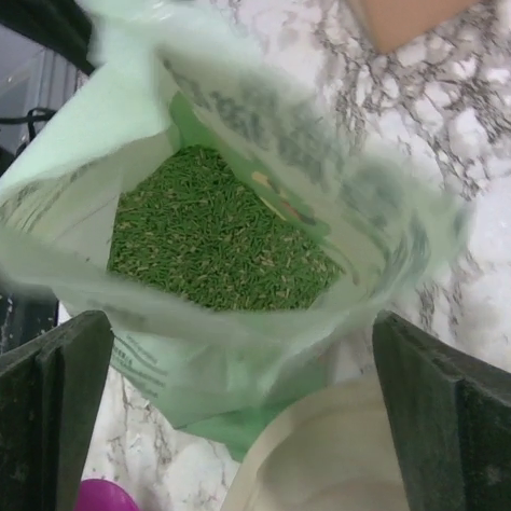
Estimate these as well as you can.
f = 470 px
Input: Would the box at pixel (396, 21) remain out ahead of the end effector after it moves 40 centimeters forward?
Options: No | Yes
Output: No
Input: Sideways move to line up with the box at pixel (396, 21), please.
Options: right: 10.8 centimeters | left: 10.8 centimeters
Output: right: 10.8 centimeters
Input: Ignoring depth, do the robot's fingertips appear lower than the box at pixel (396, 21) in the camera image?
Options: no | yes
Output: yes
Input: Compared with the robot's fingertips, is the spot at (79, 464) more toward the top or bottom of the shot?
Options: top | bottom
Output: bottom
